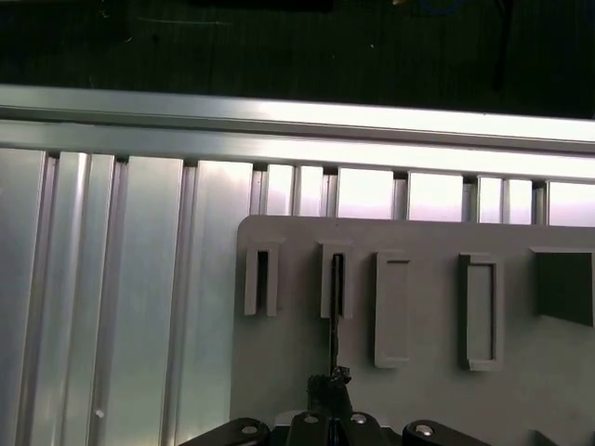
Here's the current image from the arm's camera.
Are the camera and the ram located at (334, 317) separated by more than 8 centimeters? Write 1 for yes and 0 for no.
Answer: 1
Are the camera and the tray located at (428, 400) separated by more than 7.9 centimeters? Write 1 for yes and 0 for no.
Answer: 1
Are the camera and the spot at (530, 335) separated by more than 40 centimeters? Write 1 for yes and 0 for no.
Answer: 0
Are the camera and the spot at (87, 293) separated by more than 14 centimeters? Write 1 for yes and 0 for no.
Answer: 1
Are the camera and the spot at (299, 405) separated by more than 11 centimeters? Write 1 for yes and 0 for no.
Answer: 1
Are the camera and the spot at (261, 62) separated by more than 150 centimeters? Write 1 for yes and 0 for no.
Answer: 0
